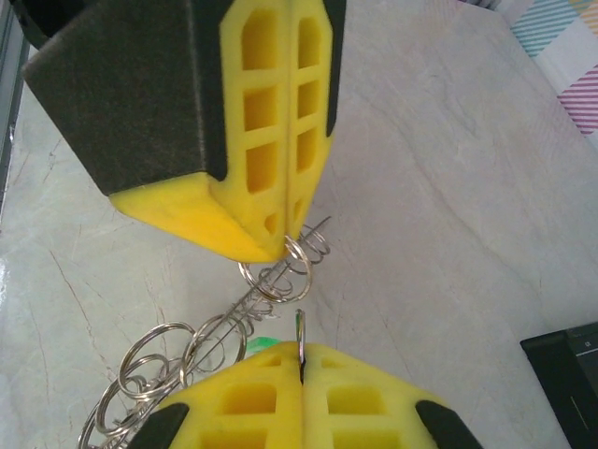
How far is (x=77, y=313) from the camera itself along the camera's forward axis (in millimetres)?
214

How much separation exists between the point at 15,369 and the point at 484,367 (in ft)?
1.047

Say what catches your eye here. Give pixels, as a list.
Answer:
- green key (263, 345)

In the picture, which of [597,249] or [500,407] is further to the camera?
[597,249]

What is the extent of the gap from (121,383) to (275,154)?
0.182 metres

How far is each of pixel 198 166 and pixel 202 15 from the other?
22 millimetres

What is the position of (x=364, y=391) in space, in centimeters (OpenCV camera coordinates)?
(1.4, 3.2, 7.0)

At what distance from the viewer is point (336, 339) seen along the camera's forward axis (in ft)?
0.861

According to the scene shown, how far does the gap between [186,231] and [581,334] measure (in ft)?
1.112

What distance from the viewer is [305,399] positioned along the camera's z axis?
0.213 feet

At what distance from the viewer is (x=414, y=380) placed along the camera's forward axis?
0.267m

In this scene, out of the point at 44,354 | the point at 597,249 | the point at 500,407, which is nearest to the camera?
the point at 44,354

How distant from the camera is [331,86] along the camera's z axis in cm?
9.2

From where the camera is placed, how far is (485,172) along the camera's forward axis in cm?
42.0

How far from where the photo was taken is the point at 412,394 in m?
0.065

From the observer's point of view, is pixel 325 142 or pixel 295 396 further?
pixel 325 142

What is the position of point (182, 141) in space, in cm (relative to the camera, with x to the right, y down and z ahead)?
(-1.9, -1.4, 6.1)

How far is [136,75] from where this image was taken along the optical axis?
0.061 metres
